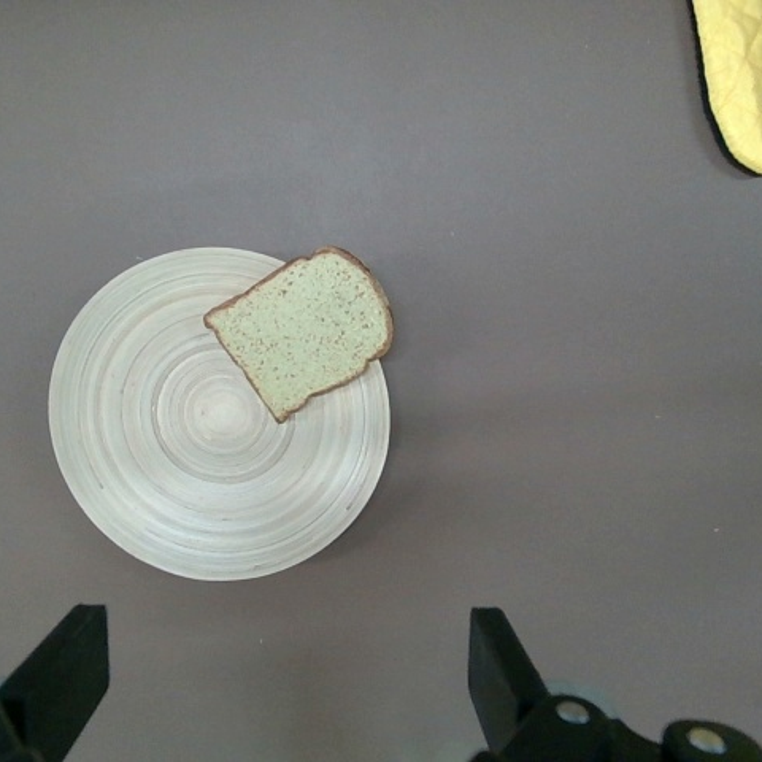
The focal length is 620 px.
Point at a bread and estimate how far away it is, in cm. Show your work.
Pixel: (302, 329)
Edges: (243, 369), (380, 284)
Size in the image = √((380 − 243)² + (369 − 284)²) = 161 px
Physical size ≈ 14.2 cm
Depth = focal length × physical size / size in the image = 620 × 14.2 / 161 = 54.7 cm
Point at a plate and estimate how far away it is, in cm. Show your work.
Pixel: (173, 461)
Edges: (92, 297), (333, 541)
Size in the image = √((333 − 92)² + (541 − 297)²) = 343 px
Physical size ≈ 30.1 cm
Depth = focal length × physical size / size in the image = 620 × 30.1 / 343 = 54.4 cm
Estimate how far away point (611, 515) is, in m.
0.587
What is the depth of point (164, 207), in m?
0.547
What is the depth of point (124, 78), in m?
0.526
